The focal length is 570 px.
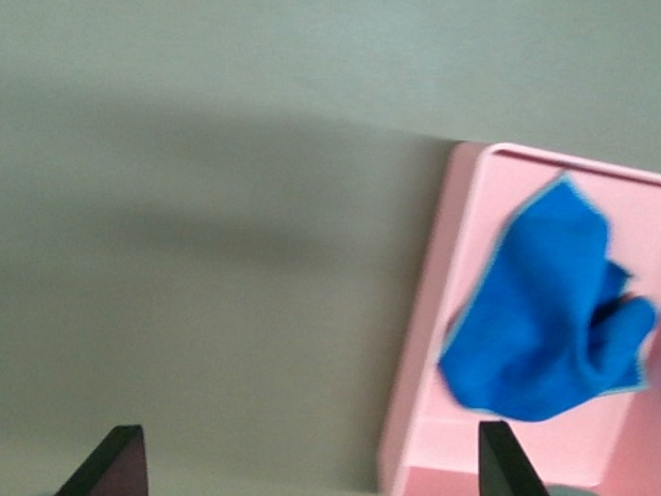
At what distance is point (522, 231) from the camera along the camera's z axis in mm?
454

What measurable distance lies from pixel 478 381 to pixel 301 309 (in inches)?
6.62

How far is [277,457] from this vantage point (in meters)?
0.53

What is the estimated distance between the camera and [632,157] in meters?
0.46

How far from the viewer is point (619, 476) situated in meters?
0.52

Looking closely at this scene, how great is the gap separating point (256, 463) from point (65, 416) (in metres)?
0.17

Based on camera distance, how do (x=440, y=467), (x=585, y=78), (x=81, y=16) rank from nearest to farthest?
(x=81, y=16), (x=585, y=78), (x=440, y=467)

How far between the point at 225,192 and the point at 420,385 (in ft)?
0.69

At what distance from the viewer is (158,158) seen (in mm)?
440

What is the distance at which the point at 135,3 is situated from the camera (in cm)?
40.6

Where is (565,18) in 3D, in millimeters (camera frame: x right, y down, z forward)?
(181, -177, 421)

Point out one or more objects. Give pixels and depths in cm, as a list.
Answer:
- blue cloth (538,312): 45.1 cm

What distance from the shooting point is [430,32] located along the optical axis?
420 millimetres

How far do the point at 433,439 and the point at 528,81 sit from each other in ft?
1.07

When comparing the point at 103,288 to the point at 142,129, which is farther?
the point at 103,288

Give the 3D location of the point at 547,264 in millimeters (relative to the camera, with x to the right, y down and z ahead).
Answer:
(171, 13, 439)

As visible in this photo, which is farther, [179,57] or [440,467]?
[440,467]

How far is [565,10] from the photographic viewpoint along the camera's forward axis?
1.376 feet
